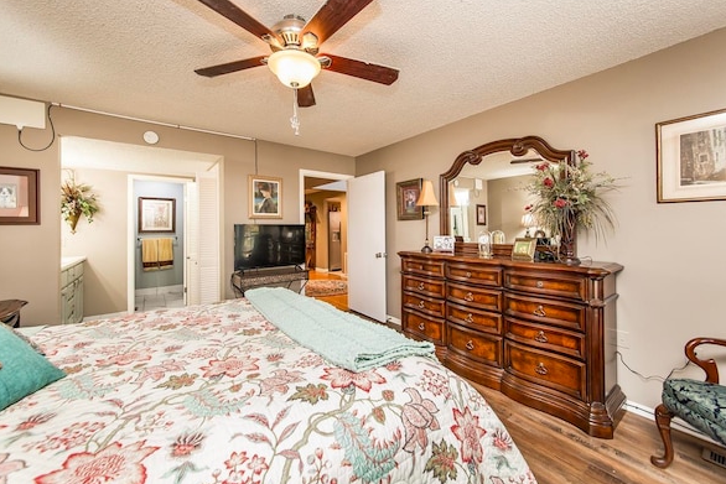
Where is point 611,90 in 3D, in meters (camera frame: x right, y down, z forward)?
(1.80, -1.10, 2.22)

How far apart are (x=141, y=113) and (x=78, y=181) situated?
7.27 feet

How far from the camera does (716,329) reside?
1.87 m

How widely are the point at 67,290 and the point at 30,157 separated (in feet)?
4.59

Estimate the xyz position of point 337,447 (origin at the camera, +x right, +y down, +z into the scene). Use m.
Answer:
(-0.07, 0.55, 0.80)

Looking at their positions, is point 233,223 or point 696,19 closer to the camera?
point 696,19

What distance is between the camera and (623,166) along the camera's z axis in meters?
2.19

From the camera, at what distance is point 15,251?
2447 millimetres

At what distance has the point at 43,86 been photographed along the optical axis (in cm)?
227

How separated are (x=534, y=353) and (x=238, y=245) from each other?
3.11 meters

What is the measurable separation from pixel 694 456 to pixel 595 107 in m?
2.30

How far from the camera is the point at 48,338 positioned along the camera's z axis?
1419 millimetres

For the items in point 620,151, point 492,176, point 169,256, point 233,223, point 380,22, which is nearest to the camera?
point 380,22

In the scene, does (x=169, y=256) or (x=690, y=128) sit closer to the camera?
(x=690, y=128)

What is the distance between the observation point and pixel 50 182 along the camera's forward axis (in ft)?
8.43

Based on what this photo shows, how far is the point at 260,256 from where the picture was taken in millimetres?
3626

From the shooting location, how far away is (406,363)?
1175 millimetres

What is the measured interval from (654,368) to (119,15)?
12.8ft

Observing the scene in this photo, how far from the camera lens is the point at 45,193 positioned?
101 inches

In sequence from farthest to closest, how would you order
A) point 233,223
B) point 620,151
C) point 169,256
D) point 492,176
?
point 169,256 → point 233,223 → point 492,176 → point 620,151

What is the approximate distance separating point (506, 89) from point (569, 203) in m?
1.09

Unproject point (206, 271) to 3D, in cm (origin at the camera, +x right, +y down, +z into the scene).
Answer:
(-216, 41, 401)

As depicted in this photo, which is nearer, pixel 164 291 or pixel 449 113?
pixel 449 113
